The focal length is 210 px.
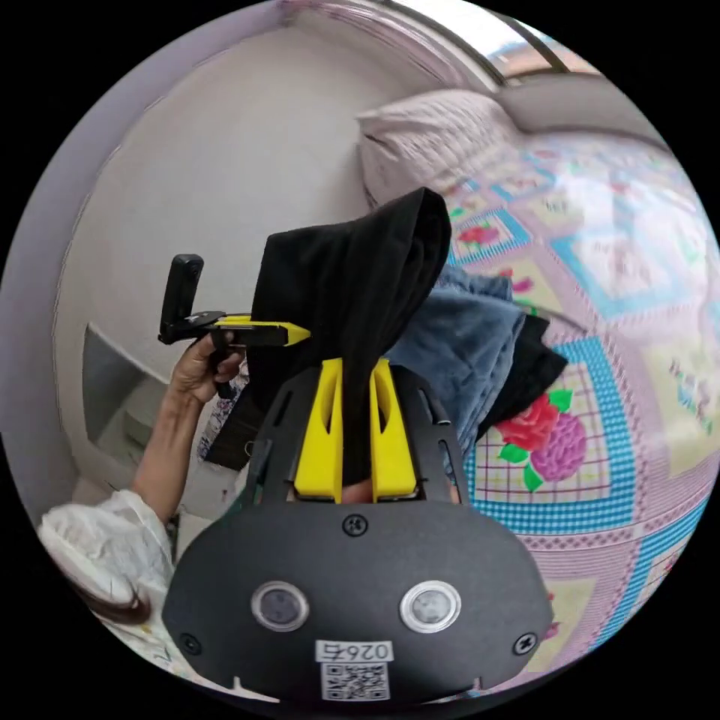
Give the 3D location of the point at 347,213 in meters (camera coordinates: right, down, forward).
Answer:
(-0.074, -1.011, 1.168)

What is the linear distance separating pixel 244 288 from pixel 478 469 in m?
1.49

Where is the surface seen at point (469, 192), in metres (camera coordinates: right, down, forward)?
(0.477, -0.754, 0.644)

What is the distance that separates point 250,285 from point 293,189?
67.5 centimetres

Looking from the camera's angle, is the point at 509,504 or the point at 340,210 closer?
the point at 509,504

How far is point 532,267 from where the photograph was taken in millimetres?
332

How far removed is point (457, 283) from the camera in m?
0.31

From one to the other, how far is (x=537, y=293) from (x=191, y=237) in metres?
1.65

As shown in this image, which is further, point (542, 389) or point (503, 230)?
point (503, 230)

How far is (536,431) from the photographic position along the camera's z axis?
0.732 feet

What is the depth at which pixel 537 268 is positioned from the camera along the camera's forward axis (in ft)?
1.06

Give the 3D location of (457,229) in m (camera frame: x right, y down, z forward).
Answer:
(0.336, -0.471, 0.581)

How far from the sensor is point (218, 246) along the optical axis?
101.3 centimetres

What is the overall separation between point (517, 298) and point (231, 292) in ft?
4.86

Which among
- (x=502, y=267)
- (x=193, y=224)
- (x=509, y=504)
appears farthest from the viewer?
(x=193, y=224)

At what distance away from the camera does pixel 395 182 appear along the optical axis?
32.57 inches

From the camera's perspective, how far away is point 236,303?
4.058 feet

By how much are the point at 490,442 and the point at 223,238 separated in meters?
1.56

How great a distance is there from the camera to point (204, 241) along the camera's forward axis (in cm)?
96.1

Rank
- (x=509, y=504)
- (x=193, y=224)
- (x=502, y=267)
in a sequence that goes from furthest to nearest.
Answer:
(x=193, y=224), (x=502, y=267), (x=509, y=504)

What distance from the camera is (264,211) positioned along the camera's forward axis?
3.293 ft

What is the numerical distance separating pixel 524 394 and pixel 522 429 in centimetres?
4.9
